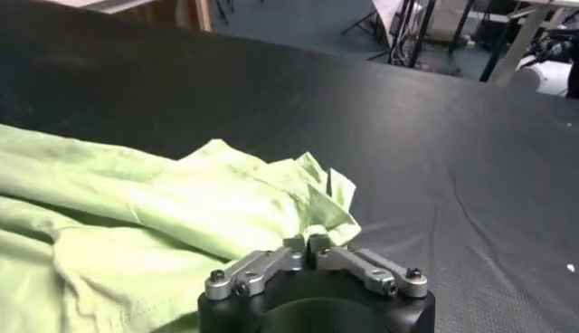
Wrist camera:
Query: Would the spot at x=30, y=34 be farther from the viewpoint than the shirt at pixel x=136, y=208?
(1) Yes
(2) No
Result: (1)
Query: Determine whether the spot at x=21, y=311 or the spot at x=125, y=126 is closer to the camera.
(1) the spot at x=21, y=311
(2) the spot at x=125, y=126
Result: (1)
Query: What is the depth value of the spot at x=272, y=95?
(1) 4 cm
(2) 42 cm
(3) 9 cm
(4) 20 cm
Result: (2)
